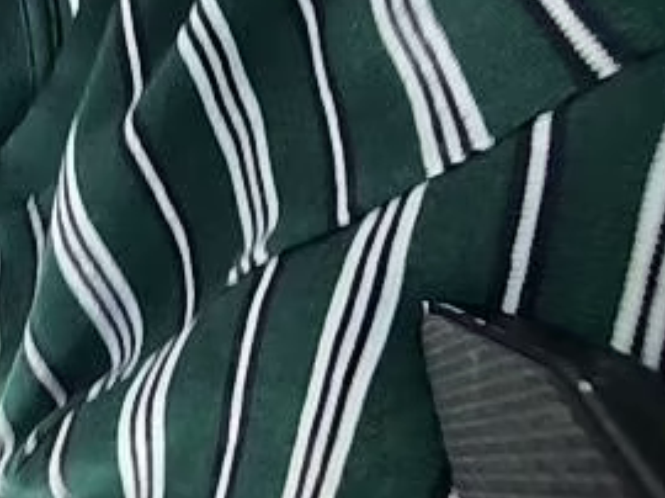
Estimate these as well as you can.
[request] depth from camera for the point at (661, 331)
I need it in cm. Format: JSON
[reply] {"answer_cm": 8.6}
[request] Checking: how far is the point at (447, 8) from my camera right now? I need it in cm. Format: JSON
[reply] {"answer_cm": 10.0}
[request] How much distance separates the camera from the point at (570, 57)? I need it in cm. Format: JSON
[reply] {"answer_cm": 10.2}
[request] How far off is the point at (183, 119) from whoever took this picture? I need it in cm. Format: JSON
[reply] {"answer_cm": 13.5}
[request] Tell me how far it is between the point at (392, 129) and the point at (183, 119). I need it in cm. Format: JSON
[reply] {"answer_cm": 4.7}
